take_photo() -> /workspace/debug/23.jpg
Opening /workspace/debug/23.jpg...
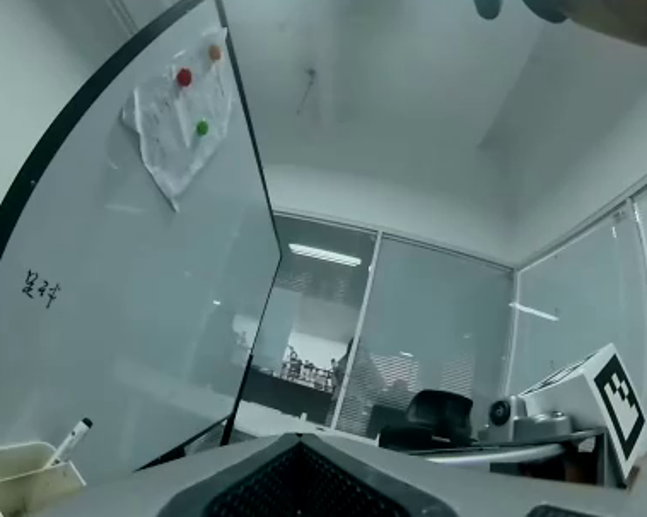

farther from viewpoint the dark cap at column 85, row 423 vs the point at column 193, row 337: point at column 193, row 337
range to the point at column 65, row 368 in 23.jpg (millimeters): 214
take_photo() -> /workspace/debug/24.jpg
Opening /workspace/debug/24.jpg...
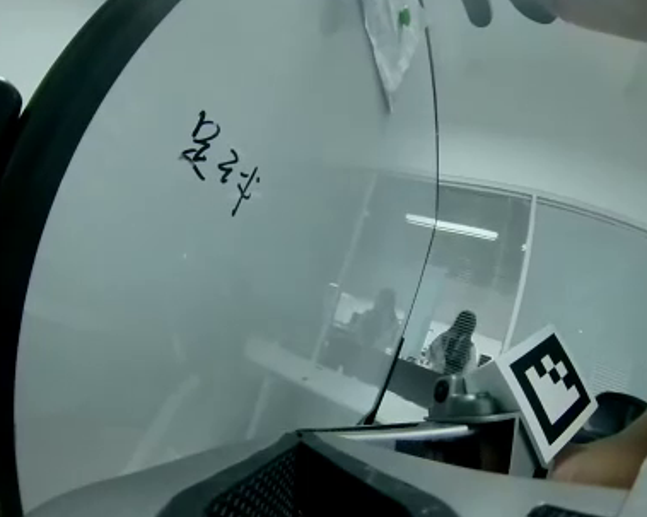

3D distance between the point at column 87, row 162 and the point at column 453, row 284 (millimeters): 1916
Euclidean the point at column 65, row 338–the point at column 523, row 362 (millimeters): 224
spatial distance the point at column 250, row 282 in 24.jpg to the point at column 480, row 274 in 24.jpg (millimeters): 1863
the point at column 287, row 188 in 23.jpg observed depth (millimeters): 2377
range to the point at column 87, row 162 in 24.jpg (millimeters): 64
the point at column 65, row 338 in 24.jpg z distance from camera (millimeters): 61
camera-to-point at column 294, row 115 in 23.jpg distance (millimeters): 2748
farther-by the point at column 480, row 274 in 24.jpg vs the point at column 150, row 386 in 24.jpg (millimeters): 1549
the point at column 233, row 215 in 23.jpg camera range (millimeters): 685
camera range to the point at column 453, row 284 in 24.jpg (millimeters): 1704
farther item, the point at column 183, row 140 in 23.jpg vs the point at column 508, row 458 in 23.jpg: point at column 183, row 140 in 23.jpg
